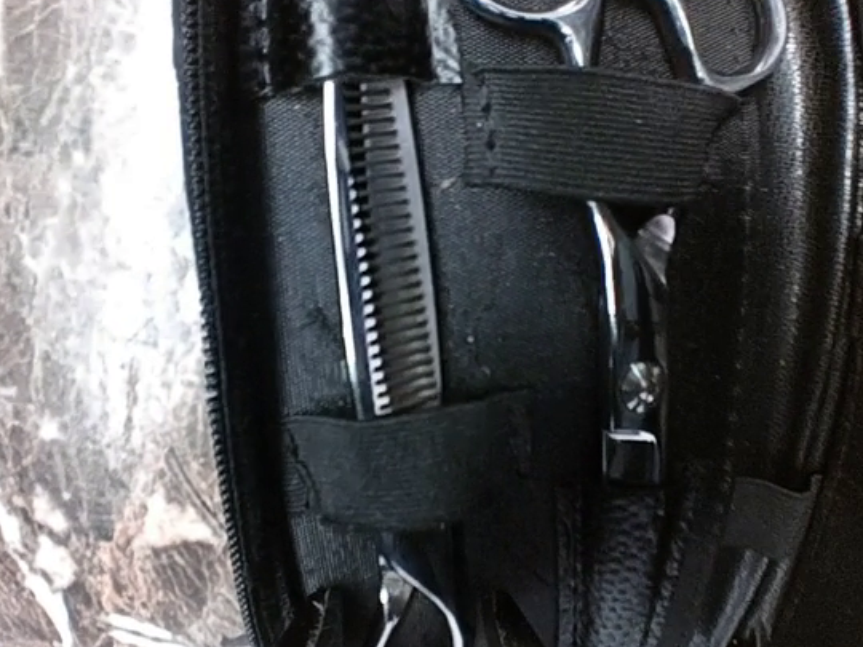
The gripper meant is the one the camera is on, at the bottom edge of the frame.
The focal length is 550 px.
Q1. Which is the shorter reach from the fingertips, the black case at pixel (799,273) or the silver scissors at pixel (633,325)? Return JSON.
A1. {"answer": "silver scissors"}

